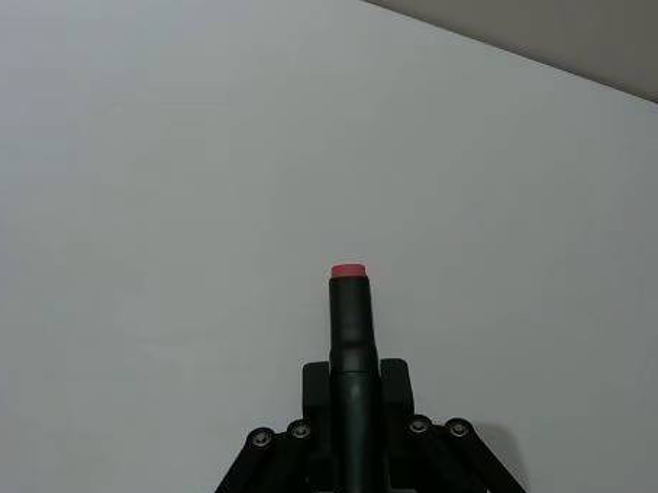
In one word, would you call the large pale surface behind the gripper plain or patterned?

Plain

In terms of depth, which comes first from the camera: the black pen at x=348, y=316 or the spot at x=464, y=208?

black pen at x=348, y=316

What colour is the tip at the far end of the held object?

The tip is a pinkish red.

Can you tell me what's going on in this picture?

A robot gripper reaches in from the bottom edge, holding a slim, dark cylindrical object that looks like a marker or pen between its jaws. Beyond it is a plain, pale surface with nothing on it. A darker strip shows in the top right corner, past the edge of that surface.

